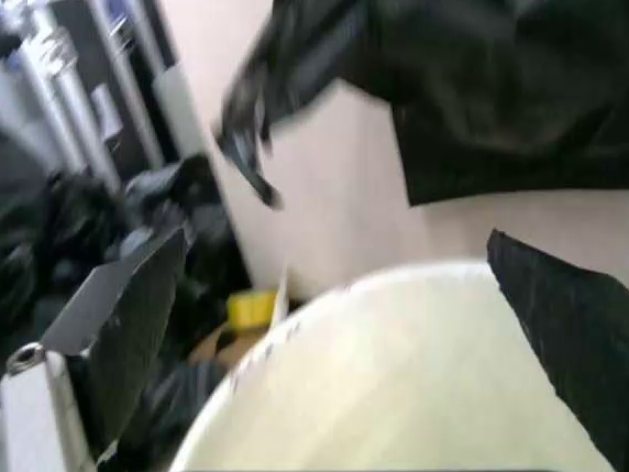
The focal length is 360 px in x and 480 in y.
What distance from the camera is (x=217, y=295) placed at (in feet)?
2.586

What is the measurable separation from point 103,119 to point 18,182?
30.8 centimetres

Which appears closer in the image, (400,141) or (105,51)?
(400,141)

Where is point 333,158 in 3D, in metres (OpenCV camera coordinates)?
(0.029, -0.091, 0.565)

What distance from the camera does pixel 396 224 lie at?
53.8 cm

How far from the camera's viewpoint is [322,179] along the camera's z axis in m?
0.595

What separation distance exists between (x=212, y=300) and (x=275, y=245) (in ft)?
0.563

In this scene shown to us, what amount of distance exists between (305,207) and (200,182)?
35.3 centimetres

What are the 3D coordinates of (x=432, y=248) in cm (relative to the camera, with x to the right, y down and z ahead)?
(16.7, 1.3, 51.5)

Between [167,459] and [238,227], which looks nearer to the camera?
[167,459]

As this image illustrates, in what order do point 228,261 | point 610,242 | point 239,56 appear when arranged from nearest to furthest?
point 610,242 < point 239,56 < point 228,261

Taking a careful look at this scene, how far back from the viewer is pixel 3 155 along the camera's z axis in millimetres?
771

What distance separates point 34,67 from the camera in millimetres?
919

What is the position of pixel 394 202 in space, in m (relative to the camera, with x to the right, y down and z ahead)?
(0.115, -0.036, 0.525)

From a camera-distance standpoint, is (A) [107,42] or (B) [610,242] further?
(A) [107,42]

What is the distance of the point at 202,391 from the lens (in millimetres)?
618

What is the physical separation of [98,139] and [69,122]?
3.03 inches

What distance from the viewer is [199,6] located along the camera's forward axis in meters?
0.615

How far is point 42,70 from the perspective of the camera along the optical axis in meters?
0.931

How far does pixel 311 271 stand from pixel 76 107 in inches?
31.31

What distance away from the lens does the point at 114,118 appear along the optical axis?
3.400 ft

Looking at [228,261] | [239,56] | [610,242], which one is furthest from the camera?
[228,261]

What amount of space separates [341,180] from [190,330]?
0.408 meters
